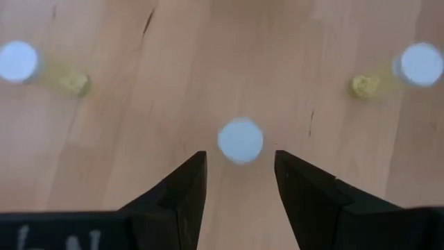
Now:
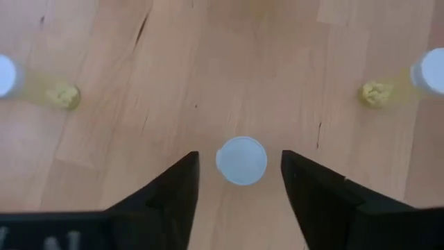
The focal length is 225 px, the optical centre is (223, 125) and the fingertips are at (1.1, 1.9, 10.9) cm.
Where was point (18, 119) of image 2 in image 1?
[31, 104]
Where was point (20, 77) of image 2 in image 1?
[41, 62]
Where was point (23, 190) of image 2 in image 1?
[36, 173]
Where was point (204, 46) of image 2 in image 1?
[206, 40]
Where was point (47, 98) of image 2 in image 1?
[60, 84]
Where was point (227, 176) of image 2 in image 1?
[227, 154]
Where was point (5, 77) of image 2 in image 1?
[27, 62]
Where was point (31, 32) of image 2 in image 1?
[45, 22]
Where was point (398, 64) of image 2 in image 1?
[385, 60]
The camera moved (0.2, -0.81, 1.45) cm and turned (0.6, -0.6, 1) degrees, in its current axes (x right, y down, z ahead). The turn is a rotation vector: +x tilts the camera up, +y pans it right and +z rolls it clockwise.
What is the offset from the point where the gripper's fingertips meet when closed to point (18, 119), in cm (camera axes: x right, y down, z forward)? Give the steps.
In image 1: (31, 104)
Lens distortion: small
Corrected for the turn = (31, 104) rotated by (-0.6, 0.6, -1) degrees = (35, 110)
Disparity in x = 35 - 18 = 17 px
Pixels from centre = 35 - 223 = -188 px
Depth = (focal length × move right - pixels from centre × move ahead) / disparity = (225 × 0.2 - (-188) × 1.45) / 17 = (45 - (-272.6)) / 17 = 317.6 / 17 = 18.7 cm
Right of the camera ≈ -17.3 cm
Down from the camera ≈ -0.6 cm
Offset = (right, down, depth) - fingertips = (-17.3, -0.6, 18.7) - (1.1, 1.9, 10.9) = (-18.4, -2.5, 7.8) cm
If I closed now, would that point be between the fingertips? no
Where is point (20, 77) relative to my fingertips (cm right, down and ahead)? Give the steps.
In image 1: (41, 62)
Lens distortion: small
Corrected for the turn = (41, 62) rotated by (-0.6, 0.6, -1) degrees = (44, 68)
Disparity in x = 44 - 20 = 24 px
Pixels from centre = 44 - 223 = -179 px
Depth = (focal length × move right - pixels from centre × move ahead) / disparity = (225 × 0.2 - (-179) × 1.45) / 24 = (45 - (-259.55)) / 24 = 304.55 / 24 = 12.7 cm
Right of the camera ≈ -11.6 cm
Down from the camera ≈ -2.8 cm
Offset = (right, down, depth) - fingertips = (-11.6, -2.8, 12.7) - (1.1, 1.9, 10.9) = (-12.7, -4.7, 1.8) cm
If I closed now, would that point be between the fingertips? no
